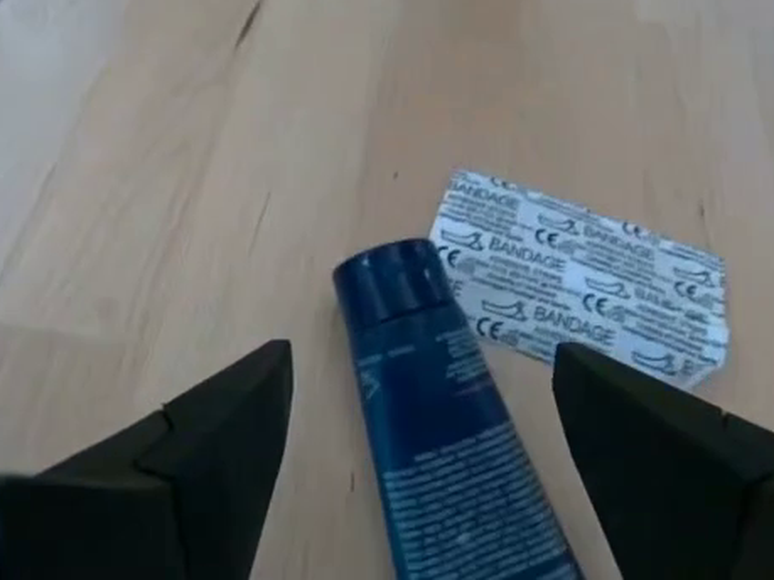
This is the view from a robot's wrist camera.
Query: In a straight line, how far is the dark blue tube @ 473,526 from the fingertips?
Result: Roughly 4 cm.
